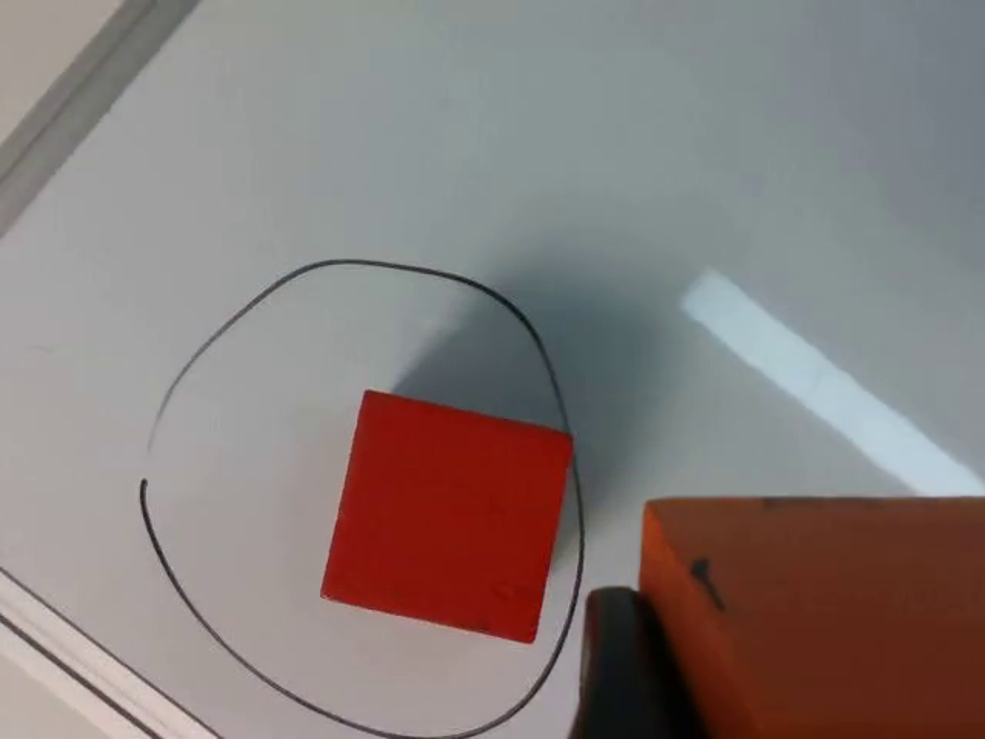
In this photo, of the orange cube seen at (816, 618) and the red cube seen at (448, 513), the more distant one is the red cube.
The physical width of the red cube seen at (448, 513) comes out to 5 centimetres.
